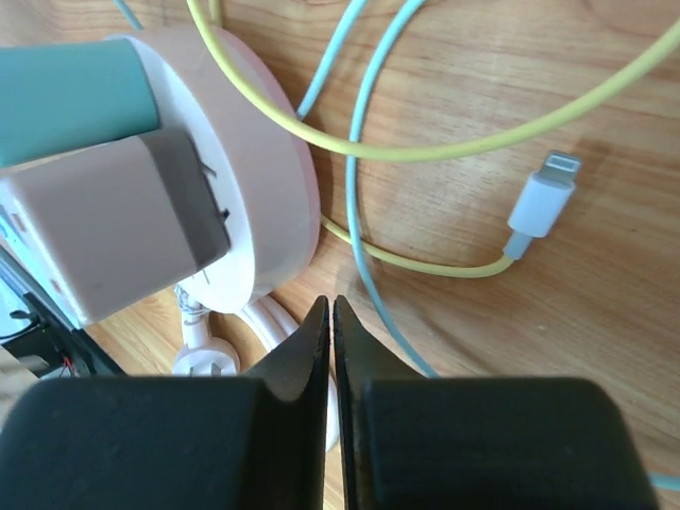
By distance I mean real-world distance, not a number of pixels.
### How much distance lies between point (227, 118) and point (390, 259), point to point?
around 6.4 cm

### Range to point (658, 22)?
around 7.2 cm

### How far off is point (390, 259) from whoever took this picture?
around 13.1 cm

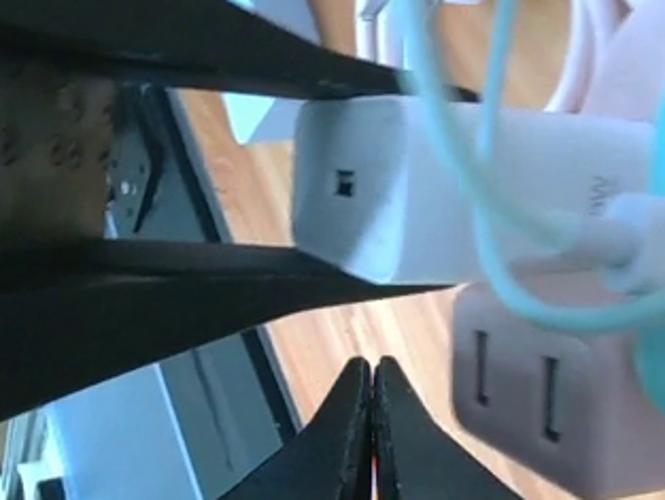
### How much distance lies between point (160, 279) and point (612, 258), point to point?
around 7.6 cm

### Range to point (479, 341)?
around 13.0 cm

### How far off is point (612, 258) from whoever took this picture?
around 8.3 cm

